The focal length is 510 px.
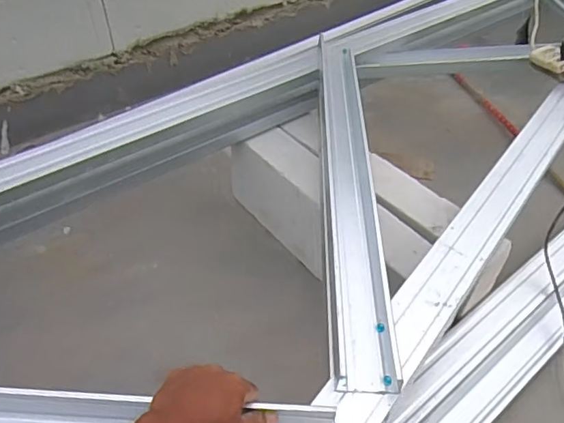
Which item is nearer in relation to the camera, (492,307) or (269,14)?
(492,307)

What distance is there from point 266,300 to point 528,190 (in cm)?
51.9

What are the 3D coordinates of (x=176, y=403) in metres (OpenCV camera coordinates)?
(-0.101, 0.185, 0.493)

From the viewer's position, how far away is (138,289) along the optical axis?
3.474 ft

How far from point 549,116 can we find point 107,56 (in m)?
1.100

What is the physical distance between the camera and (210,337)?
0.963 m

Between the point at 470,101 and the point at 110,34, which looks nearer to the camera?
the point at 110,34

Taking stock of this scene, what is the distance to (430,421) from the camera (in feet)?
2.732

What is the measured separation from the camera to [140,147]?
1.042 meters

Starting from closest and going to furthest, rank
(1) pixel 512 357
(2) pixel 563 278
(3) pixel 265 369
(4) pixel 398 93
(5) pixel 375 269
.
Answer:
(5) pixel 375 269, (3) pixel 265 369, (1) pixel 512 357, (2) pixel 563 278, (4) pixel 398 93

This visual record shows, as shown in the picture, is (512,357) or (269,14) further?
(269,14)

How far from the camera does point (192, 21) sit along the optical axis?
148.6 cm

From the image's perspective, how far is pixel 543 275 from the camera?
1055 millimetres

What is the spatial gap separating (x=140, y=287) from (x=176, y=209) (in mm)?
256

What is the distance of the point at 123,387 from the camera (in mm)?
894

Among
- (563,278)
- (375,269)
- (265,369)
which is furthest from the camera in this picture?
(563,278)

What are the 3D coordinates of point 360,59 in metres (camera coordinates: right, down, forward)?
(0.200, -0.389, 1.310)

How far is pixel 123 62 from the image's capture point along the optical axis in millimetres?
1400

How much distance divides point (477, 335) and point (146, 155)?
0.737 metres

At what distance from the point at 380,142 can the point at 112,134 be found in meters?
0.768

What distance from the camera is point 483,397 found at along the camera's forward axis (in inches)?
34.85

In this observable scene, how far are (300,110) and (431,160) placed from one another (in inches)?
16.99

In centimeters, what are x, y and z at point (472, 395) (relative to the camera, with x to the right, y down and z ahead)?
(32.6, 31.5, 88.2)
